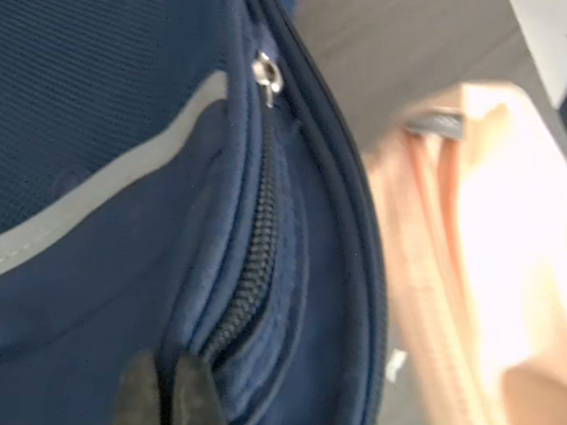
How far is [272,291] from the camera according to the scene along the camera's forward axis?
11.0cm

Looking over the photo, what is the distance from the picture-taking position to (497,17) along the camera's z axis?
53.2 centimetres

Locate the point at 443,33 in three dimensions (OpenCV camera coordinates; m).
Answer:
(0.139, -0.153, 0.491)

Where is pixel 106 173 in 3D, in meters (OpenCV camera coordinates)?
(-0.050, -0.010, 0.138)

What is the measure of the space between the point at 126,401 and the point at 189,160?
0.066 m

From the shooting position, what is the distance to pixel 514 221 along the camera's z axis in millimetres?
271

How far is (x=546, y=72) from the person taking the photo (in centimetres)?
62.4

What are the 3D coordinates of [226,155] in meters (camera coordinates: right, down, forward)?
(-0.013, -0.012, 0.110)

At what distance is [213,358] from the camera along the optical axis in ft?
0.333

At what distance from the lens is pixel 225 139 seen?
0.113 meters

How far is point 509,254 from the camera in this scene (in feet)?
0.888

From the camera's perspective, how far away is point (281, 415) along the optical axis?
0.116 metres

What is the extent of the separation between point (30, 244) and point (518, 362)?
227mm

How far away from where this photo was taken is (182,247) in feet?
0.345
